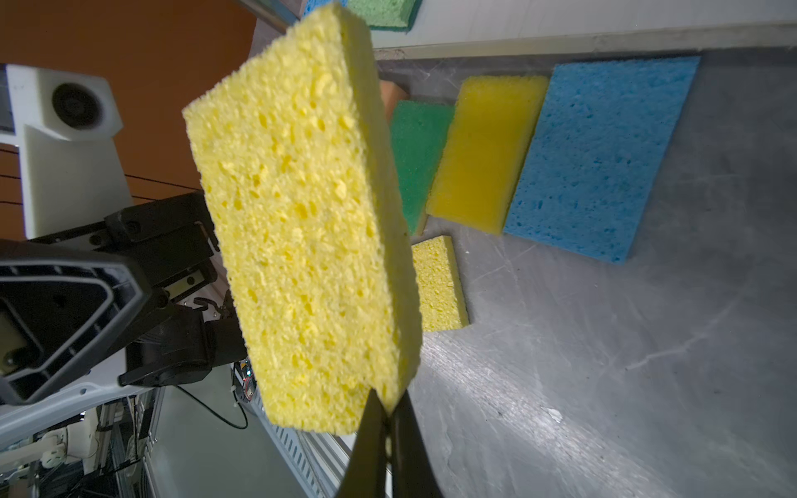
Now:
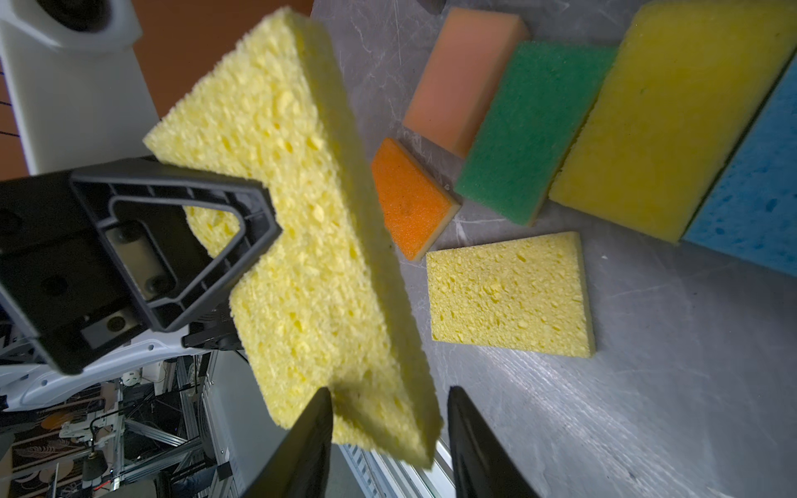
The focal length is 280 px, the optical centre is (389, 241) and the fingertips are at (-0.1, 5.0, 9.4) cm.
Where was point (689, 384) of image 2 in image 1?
[522, 334]
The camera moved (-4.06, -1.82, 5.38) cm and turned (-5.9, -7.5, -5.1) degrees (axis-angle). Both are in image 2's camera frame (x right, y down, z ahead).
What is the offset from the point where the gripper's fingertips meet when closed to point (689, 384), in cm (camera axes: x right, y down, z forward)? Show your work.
In image 1: (522, 334)
Lens distortion: small
With the camera's turn undone = (522, 334) rotated by (5.9, 7.5, 5.1) degrees = (557, 322)
Disparity in x = 557 - 689 = -132 px
Pixels from centre = 557 - 389 = 168 px
Depth = (focal length × move right - pixels from centre × move ahead) / disparity = (280 × (-4.06) - 168 × 5.38) / (-132) = (-1136.8 - 903.84) / (-132) = -2040.64 / (-132) = 15.5 cm
Right of the camera ≈ 16.7 cm
Down from the camera ≈ 7.5 cm
Offset = (right, down, depth) - fingertips = (16.7, 7.5, 15.5) - (-0.1, 5.0, 9.4) = (16.8, 2.5, 6.1) cm
Would the fingertips close on that exact spot? no
